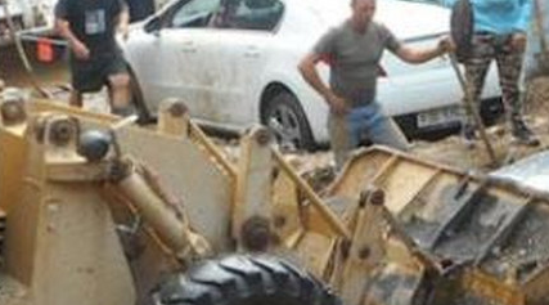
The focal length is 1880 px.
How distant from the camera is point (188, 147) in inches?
320

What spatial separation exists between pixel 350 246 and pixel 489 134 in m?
6.47

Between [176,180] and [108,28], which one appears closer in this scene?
[176,180]

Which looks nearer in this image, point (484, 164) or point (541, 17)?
point (484, 164)

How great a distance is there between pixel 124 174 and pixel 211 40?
29.1ft

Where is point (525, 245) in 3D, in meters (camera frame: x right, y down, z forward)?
(1.18, 0.44, 8.83)

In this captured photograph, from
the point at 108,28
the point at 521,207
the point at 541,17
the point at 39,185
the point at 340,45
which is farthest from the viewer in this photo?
the point at 541,17

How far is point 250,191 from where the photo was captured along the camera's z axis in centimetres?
818

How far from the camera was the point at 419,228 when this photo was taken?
9.20 meters

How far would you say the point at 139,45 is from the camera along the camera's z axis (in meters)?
17.1

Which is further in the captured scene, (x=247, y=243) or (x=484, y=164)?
(x=484, y=164)

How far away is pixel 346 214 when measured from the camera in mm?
8820

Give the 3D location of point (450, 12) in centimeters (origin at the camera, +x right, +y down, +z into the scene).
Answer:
(135, -107, 1434)

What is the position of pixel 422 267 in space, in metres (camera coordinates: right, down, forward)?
(0.68, 0.53, 8.63)

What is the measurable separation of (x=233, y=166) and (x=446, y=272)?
1.15 meters

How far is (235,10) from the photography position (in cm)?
1620

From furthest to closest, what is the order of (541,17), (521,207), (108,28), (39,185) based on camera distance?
(541,17)
(108,28)
(521,207)
(39,185)

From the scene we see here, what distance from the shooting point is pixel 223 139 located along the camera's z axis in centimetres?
1626

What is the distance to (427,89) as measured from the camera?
49.4 feet

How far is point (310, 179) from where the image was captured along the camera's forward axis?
10448 mm

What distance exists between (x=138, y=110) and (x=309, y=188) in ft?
28.1

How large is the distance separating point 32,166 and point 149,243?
0.67 meters

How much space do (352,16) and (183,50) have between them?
4335 millimetres
